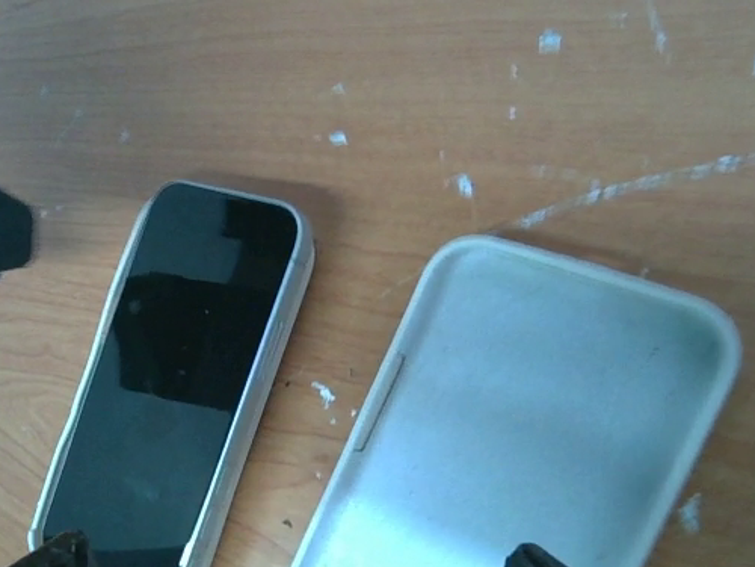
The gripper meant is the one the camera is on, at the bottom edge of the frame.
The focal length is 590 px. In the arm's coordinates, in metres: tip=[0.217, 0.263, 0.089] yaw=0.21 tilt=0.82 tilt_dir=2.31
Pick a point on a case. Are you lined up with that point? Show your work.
Case: at (547, 393)
Spot straight below the gripper: (438, 528)
Offset right in the picture ≈ 0.030 m
Offset up in the picture ≈ 0.035 m
Picture right, in the arm's axes = (cos(yaw), sin(yaw)) = (cos(0.21), sin(0.21)) = (0.978, 0.208)
Picture up, in the arm's axes = (-sin(yaw), cos(yaw)) = (-0.208, 0.978)
Move = offset right * picture right + offset up * picture up = 0.030 * (0.978, 0.208) + 0.035 * (-0.208, 0.978) = (0.022, 0.040) m
Goal = tip + move = (0.217, 0.263) + (0.022, 0.040) = (0.239, 0.303) m
Distance to move = sqrt(0.022^2 + 0.040^2) = 0.046 m
Lined up (within 0.02 m)? 0.046 >= 0.02, so no
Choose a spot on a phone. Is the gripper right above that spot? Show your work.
Phone: at (209, 286)
Spot straight below the gripper: (438, 528)
Offset right in the picture ≈ -0.066 m
Offset up in the picture ≈ 0.074 m
Picture right, in the arm's axes = (cos(yaw), sin(yaw)) = (cos(0.21), sin(0.21)) = (0.978, 0.208)
Picture up, in the arm's axes = (-sin(yaw), cos(yaw)) = (-0.208, 0.978)
Move = offset right * picture right + offset up * picture up = -0.066 * (0.978, 0.208) + 0.074 * (-0.208, 0.978) = (-0.080, 0.059) m
Goal = tip + move = (0.217, 0.263) + (-0.080, 0.059) = (0.137, 0.322) m
Distance to move = sqrt((-0.080)^2 + 0.059^2) = 0.099 m
Lined up (within 0.02 m)? 0.099 >= 0.02, so no
